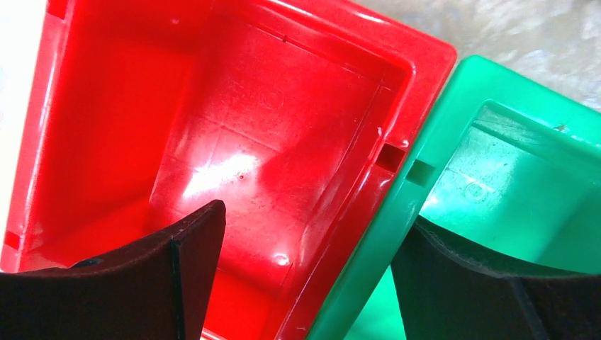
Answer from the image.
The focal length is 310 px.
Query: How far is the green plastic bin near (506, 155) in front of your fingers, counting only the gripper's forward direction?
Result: The green plastic bin near (506, 155): 2.4 cm.
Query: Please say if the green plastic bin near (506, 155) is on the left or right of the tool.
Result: Going by the photo, right.
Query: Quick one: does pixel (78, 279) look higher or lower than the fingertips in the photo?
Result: In the photo, pixel (78, 279) appears lower than the fingertips.
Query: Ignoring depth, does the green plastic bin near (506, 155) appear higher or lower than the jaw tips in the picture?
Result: The green plastic bin near (506, 155) is higher in the picture.
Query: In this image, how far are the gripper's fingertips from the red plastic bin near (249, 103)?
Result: My estimate: 6.6 cm.
